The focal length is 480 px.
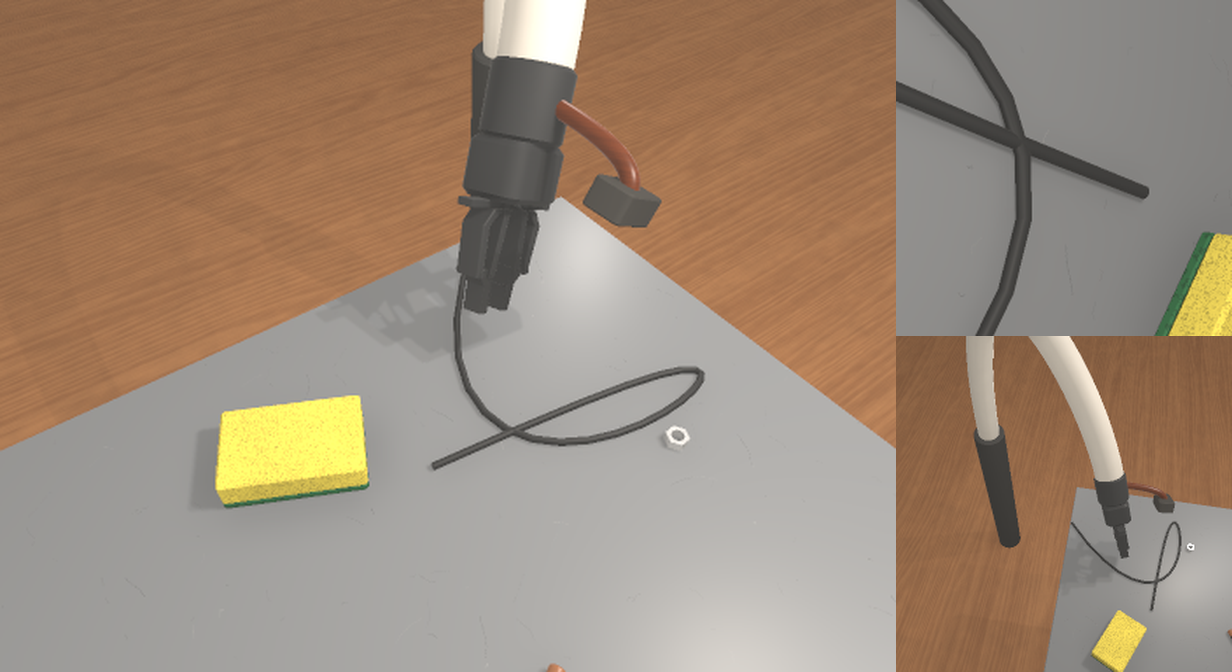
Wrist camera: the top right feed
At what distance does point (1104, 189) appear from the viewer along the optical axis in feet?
0.697

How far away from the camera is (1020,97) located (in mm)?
185

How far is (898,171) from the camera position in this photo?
0.155m

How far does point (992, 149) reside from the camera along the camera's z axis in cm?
17.7
